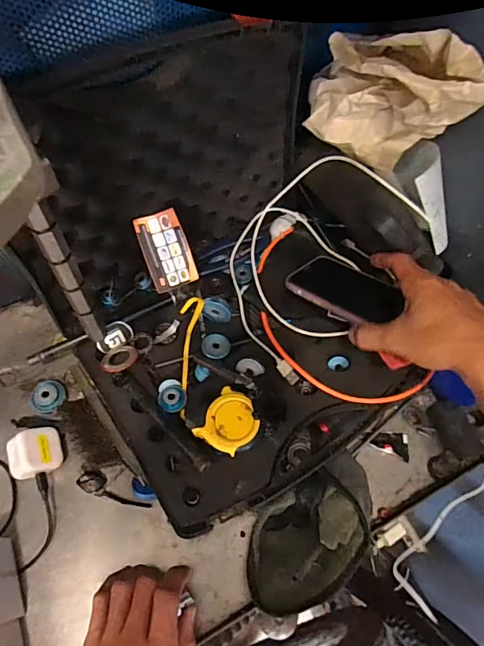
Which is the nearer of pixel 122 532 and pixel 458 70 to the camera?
pixel 458 70

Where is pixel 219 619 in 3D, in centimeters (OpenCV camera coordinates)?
(-2.1, 28.5, 42.4)

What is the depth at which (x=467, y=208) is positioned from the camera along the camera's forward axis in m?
0.468

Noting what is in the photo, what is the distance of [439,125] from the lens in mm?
416

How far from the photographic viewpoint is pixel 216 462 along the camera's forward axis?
43.2 cm

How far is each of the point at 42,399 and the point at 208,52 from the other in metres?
0.388

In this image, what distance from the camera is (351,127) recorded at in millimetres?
453

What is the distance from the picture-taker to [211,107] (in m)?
0.433

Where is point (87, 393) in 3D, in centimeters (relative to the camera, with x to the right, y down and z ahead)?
(-17.9, 8.2, 51.3)

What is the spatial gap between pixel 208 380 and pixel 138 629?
22.9 cm

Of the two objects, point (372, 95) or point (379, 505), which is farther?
point (379, 505)

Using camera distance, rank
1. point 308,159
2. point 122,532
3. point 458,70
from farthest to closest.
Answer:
point 308,159 → point 122,532 → point 458,70

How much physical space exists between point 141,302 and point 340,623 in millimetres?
779

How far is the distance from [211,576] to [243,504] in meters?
0.090

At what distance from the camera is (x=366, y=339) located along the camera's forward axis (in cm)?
41.8

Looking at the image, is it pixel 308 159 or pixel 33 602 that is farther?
pixel 308 159

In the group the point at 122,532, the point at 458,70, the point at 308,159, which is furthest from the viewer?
the point at 308,159

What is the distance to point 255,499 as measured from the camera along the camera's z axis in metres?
0.417

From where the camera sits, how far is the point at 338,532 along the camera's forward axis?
419 mm

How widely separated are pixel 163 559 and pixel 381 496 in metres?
0.240

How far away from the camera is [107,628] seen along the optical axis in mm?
375

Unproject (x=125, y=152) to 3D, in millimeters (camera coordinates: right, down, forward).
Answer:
(-113, -165, 425)

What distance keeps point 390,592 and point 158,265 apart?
0.794 meters
